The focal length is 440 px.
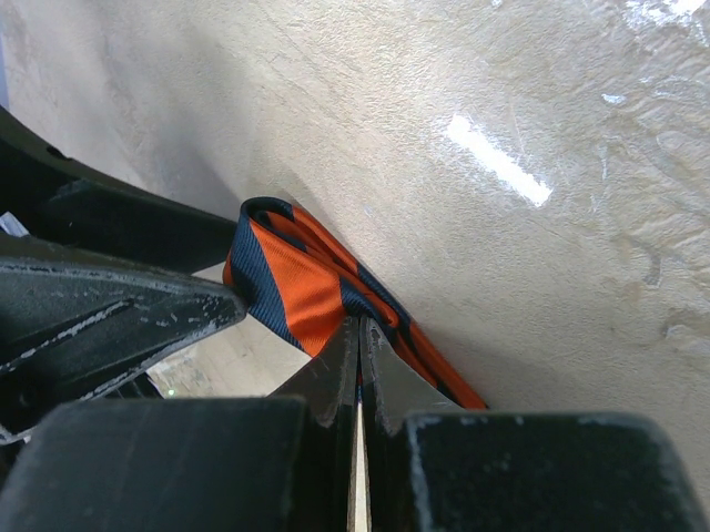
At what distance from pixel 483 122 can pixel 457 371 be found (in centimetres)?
7.6

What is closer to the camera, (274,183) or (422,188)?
(422,188)

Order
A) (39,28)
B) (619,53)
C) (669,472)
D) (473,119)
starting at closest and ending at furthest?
(669,472) → (619,53) → (473,119) → (39,28)

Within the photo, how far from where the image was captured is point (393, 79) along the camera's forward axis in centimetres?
12.5

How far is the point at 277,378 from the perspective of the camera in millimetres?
214

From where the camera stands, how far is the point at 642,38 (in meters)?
0.087

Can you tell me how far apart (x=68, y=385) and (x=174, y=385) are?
0.172 meters

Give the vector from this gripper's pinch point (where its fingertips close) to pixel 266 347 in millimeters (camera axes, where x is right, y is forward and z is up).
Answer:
(-46, 62, -18)

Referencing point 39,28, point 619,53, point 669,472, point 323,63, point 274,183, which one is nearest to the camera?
point 669,472

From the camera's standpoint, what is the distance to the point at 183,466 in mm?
31

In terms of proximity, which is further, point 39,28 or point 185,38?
point 39,28

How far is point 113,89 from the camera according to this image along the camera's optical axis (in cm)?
23.7

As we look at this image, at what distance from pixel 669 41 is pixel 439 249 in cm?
7.1

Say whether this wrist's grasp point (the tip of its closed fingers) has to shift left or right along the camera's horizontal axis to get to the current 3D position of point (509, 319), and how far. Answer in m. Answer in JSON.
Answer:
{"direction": "right", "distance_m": 0.043}

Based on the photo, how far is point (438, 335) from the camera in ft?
0.465

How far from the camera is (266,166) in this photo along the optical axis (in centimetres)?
17.2

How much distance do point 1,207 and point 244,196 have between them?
0.088m

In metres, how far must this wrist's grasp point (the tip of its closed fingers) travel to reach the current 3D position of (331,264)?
0.023

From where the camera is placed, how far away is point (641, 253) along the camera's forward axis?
0.098 meters

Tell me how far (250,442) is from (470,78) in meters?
0.107

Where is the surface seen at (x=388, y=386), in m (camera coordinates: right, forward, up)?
(0.005, 0.086, -0.022)

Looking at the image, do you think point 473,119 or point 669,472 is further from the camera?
point 473,119

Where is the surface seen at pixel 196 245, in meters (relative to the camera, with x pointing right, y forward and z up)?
(-0.071, 0.184, 0.012)

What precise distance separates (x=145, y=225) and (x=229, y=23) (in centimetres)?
8.4

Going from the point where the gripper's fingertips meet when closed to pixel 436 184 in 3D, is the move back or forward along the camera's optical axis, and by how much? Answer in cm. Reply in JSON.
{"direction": "back", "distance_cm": 2.3}

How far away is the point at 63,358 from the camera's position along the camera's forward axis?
0.138 m

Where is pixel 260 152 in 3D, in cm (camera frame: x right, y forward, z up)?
(-4.1, 17.2, 4.8)
